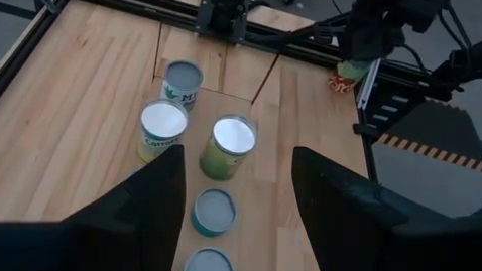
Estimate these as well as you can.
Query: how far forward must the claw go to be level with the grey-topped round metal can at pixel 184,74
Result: approx. 433 mm
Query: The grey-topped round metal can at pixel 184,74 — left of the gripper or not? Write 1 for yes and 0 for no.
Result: 1
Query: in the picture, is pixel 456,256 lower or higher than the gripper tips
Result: lower
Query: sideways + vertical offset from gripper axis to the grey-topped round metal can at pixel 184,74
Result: left: 65 mm; down: 77 mm
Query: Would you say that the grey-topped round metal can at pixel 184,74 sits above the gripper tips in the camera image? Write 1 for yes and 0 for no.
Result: 1
